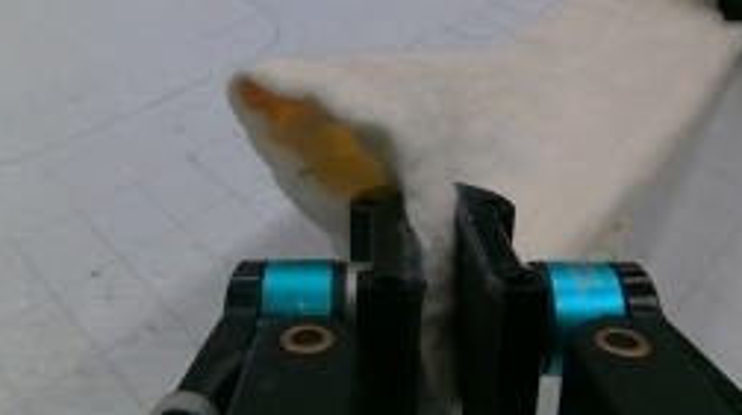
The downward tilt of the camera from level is 45 degrees.
